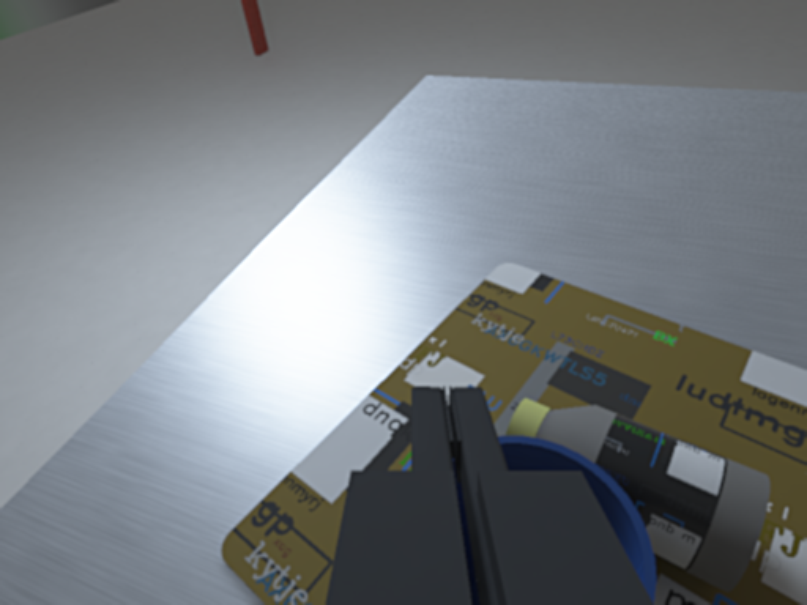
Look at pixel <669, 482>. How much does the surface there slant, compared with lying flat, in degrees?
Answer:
about 22 deg
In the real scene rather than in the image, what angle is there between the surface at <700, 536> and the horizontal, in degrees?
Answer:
about 54 deg
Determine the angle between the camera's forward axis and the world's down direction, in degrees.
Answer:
about 49 deg
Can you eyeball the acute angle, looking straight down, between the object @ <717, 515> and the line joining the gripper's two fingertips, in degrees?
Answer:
about 33 deg
